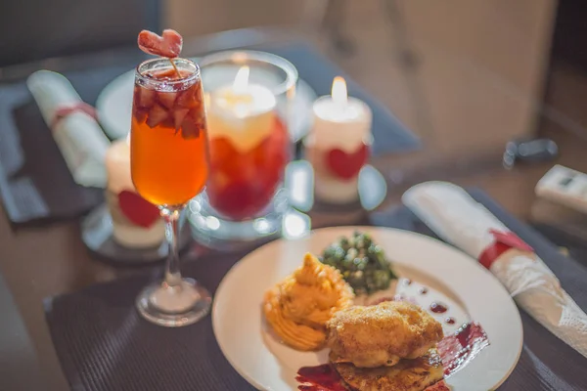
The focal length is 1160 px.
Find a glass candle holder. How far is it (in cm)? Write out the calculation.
Pixel: (246, 145)
Endpoints: (236, 238), (253, 53)
Span in pixels = √((253 − 236)² + (238 − 53)²) = 186 px
Physical span ≈ 18.6 cm
Distance from the camera = focal length × physical span ÷ span in pixels = 1160 × 18.6 ÷ 186 = 116.0 cm
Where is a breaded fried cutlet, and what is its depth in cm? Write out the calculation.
Pixel: (382, 334)
Endpoints: (327, 339), (441, 328)
Span in pixels = √((441 − 327)² + (339 − 328)²) = 115 px
Physical span ≈ 9.5 cm
Distance from the camera = focal length × physical span ÷ span in pixels = 1160 × 9.5 ÷ 115 = 95.8 cm
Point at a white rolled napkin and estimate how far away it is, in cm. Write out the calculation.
Pixel: (71, 127)
Endpoints: (41, 70), (103, 187)
Span in pixels = √((103 − 41)² + (187 − 70)²) = 132 px
Physical span ≈ 14.0 cm
Distance from the camera = focal length × physical span ÷ span in pixels = 1160 × 14.0 ÷ 132 = 123.0 cm
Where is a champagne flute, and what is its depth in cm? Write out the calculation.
Pixel: (169, 175)
Endpoints: (165, 60), (175, 325)
Span in pixels = √((175 − 165)² + (325 − 60)²) = 265 px
Physical span ≈ 23.2 cm
Distance from the camera = focal length × physical span ÷ span in pixels = 1160 × 23.2 ÷ 265 = 101.6 cm
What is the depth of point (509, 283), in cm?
106.8
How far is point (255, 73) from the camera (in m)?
1.200
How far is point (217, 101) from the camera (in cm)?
113.3
